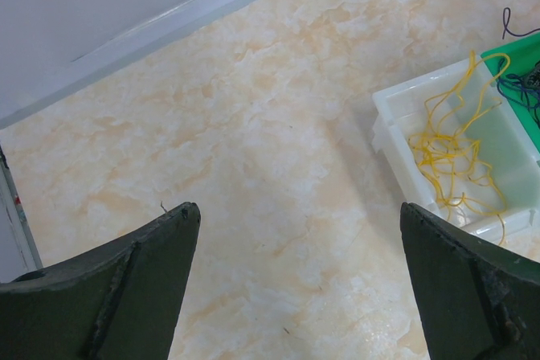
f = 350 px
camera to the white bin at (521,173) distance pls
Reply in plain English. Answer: The white bin sits about 0.335 m away.
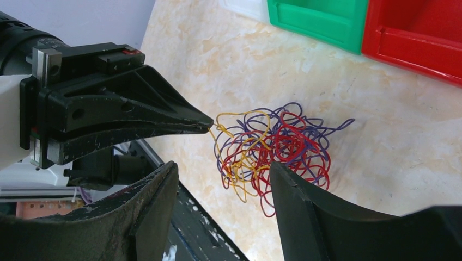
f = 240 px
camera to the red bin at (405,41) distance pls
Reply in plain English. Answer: The red bin sits about 0.171 m away.
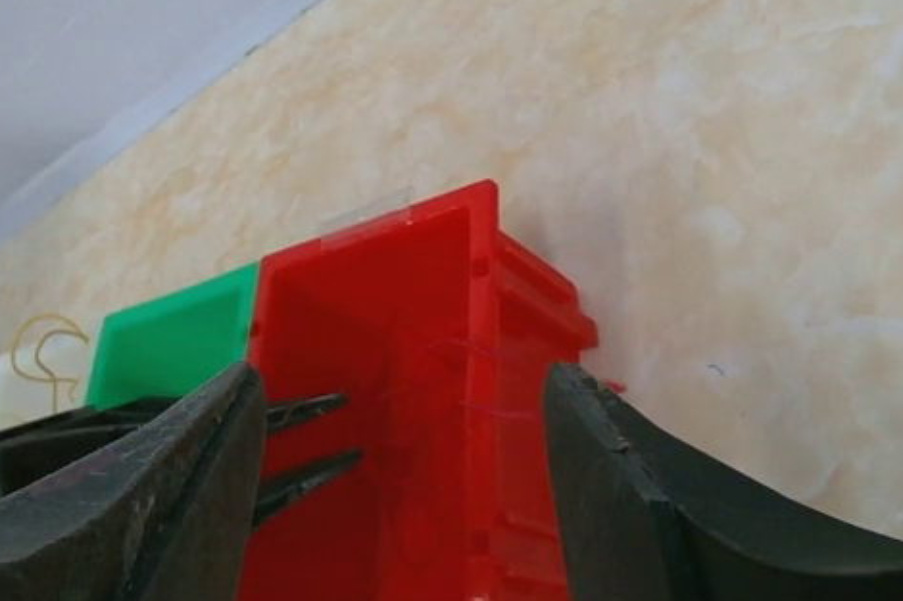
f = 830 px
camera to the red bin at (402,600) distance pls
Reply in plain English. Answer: The red bin sits about 0.336 m away.
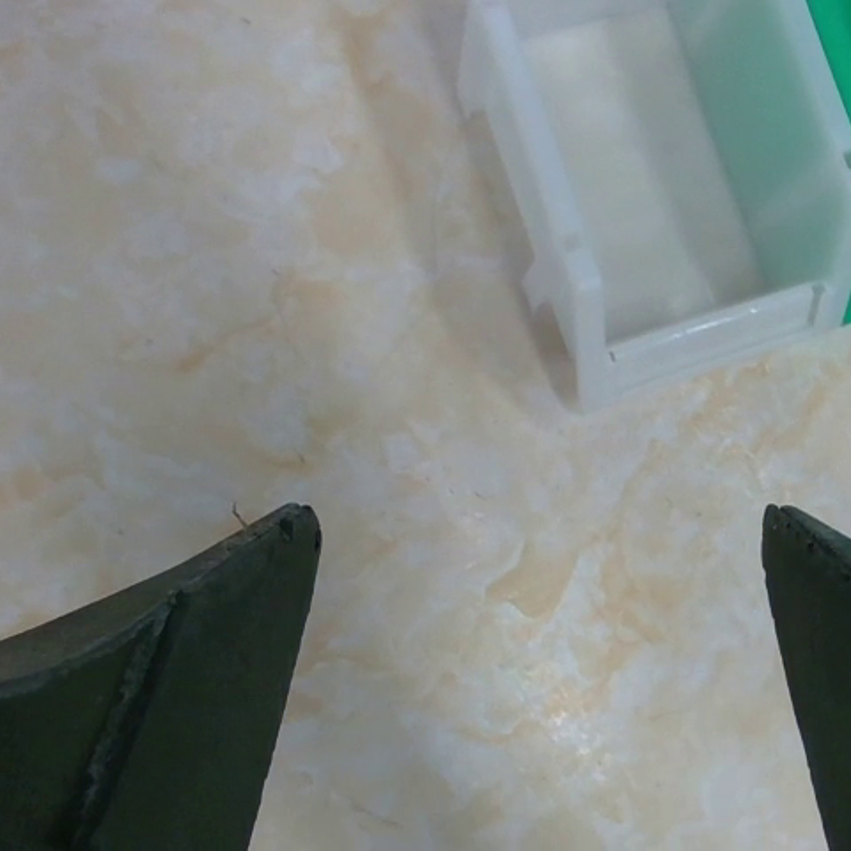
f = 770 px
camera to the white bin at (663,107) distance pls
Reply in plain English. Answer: The white bin sits about 0.352 m away.
